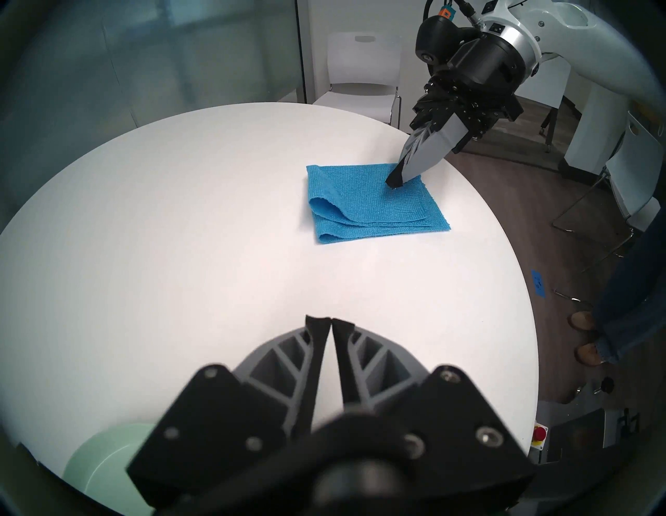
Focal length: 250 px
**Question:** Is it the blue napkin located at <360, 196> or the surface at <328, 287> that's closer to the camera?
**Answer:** surface at <328, 287>

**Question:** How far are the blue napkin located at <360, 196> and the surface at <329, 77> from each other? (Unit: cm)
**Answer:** 166.4

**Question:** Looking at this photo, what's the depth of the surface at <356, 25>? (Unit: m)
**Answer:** 1.357

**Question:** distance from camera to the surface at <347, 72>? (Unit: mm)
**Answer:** 1484

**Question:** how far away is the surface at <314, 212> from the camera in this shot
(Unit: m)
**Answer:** 0.269

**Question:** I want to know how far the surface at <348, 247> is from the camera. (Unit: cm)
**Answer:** 25.2

